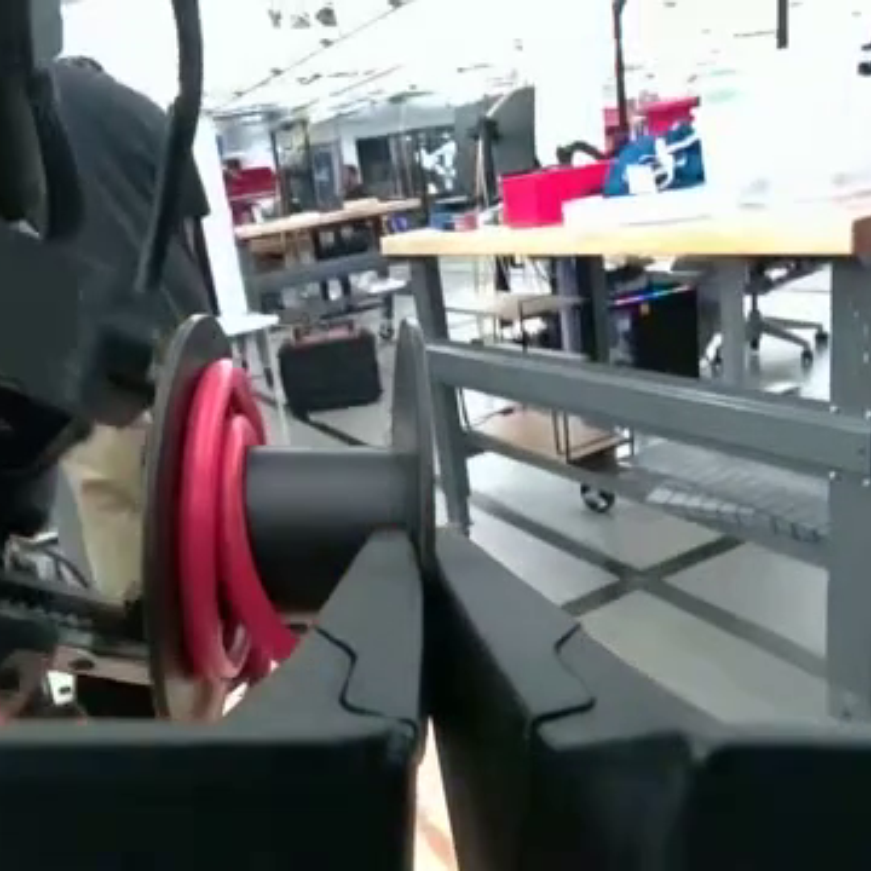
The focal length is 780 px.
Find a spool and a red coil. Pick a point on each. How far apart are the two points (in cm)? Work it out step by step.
Spool: pixel (325, 497), depth ≈ 12.1 cm
Red coil: pixel (238, 632), depth ≈ 12.2 cm
Difference in the image plane ≈ 2.5 cm
Depth difference = 12.2 − 12.1 = 0.1 cm
Distance = √(difference in the image plane² + depth difference²) = √(2.5² + 0.1²) = 2.5 cm
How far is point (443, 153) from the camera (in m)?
5.258
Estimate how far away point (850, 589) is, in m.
1.195
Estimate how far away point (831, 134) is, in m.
1.043
